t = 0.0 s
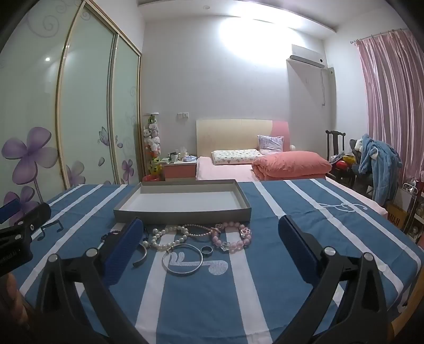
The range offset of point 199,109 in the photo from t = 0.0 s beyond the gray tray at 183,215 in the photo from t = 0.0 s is 6.6 ft.
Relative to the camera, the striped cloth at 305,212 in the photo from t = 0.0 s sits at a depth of 1.2 ft.
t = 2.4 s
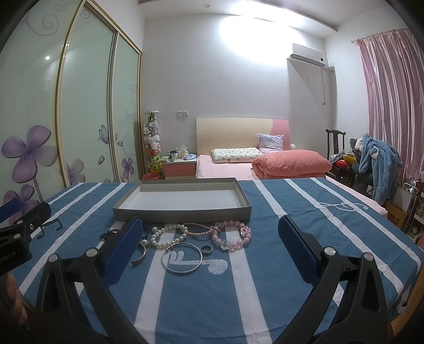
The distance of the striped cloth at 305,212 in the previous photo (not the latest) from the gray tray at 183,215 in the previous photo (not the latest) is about 1.0 ft.
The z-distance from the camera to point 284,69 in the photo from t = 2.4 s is 7.2 ft.
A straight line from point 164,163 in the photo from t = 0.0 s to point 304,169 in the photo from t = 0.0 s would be 5.7 ft long.
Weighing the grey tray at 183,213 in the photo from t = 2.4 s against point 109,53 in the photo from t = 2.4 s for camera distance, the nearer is the grey tray at 183,213 in the photo from t = 2.4 s.
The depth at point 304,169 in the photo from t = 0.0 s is 4.2 ft.
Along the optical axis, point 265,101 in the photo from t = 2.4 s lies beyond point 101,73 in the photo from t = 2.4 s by 3.9 ft.
